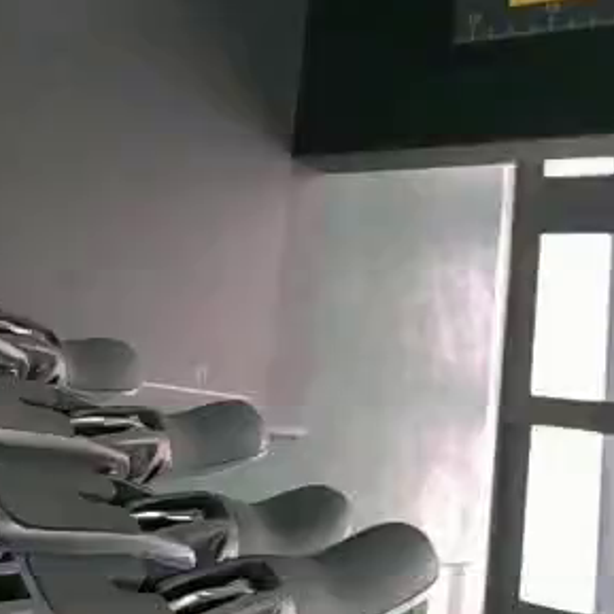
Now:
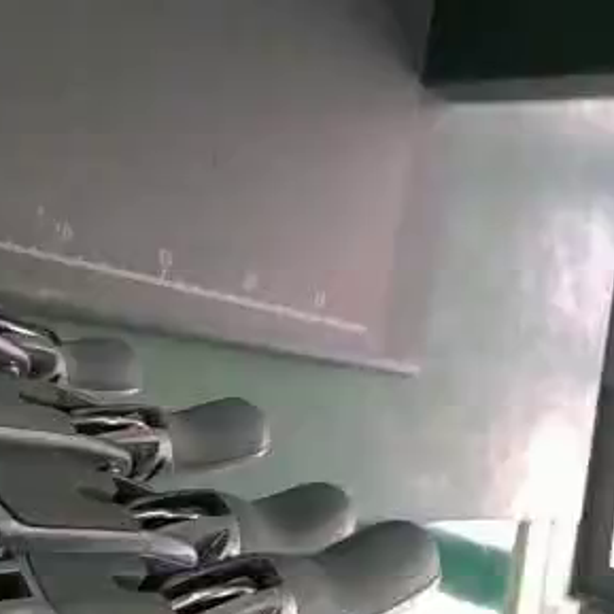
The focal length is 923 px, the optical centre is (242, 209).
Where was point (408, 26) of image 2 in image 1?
[274, 105]
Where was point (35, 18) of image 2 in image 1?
out of view
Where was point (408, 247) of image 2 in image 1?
[288, 314]
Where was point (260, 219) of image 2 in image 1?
[136, 300]
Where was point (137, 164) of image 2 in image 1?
[8, 257]
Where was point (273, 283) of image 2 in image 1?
[152, 361]
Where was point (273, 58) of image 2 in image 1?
[142, 144]
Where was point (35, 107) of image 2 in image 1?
out of view
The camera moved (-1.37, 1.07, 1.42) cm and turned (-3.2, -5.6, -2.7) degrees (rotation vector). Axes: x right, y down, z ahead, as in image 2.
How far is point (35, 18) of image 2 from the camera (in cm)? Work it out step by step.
Same point in image 1: out of view, so can't triangulate
Estimated depth ≈ 27.3 cm
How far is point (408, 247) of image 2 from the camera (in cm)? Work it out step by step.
Same point in image 1: (288, 314)
Lens distortion: small
With the camera's turn undone = (288, 314) rotated by (3.2, 5.6, 2.7) degrees = (375, 267)
Disparity in x = 375 - 408 = -33 px
Pixels from centre = 375 - 242 = 133 px
Depth = (focal length · move right - pixels from centre · move ahead) / disparity = (923 · (-1.37) - 133 · 1.42) / (-33) = (-1264.51 - 188.86) / (-33) = -1453.37 / (-33) = 44.0 cm
